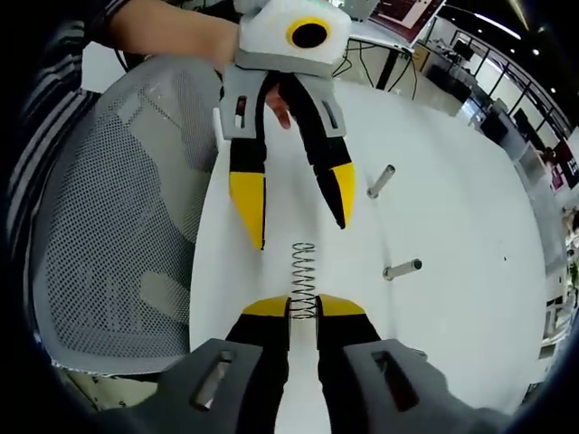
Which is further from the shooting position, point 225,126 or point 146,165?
point 146,165

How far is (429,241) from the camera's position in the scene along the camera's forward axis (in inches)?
8.82

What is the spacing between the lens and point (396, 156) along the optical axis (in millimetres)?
291

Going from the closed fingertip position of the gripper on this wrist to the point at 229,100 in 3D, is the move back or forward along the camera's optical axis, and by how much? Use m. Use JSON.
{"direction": "back", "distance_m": 0.023}

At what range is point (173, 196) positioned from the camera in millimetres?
207

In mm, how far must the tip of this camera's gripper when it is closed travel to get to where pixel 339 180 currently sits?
90

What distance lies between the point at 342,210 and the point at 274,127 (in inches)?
8.79

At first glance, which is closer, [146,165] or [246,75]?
[246,75]

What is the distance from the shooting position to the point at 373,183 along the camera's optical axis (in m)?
0.258

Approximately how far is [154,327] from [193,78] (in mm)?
349

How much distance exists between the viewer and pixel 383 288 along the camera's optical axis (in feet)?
0.631

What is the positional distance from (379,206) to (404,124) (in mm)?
256

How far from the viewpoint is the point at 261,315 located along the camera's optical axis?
0.274 ft

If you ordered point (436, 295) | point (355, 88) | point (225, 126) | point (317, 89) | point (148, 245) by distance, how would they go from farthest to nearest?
1. point (355, 88)
2. point (436, 295)
3. point (148, 245)
4. point (317, 89)
5. point (225, 126)

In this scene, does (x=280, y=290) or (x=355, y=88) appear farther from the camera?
(x=355, y=88)

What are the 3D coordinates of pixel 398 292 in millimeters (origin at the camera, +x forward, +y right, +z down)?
(191, 121, 94)

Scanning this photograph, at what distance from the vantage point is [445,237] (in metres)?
0.230

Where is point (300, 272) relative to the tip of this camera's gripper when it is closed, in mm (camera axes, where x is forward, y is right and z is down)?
(70, 0, 1)

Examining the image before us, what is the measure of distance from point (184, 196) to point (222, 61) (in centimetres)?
17.4

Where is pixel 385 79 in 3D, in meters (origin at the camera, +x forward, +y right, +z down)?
(0.583, 0.368, -0.555)

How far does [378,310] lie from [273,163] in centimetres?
23.1

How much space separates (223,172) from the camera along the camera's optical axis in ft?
0.804

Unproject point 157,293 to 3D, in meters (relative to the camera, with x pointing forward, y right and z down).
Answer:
(0.159, -0.156, 0.090)

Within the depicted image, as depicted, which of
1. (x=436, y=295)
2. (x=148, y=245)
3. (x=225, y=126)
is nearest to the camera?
(x=225, y=126)

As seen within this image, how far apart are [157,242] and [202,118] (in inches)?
7.83

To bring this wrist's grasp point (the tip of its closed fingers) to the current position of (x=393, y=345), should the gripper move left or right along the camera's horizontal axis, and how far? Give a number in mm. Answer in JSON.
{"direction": "right", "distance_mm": 31}

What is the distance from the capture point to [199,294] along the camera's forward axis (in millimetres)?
174
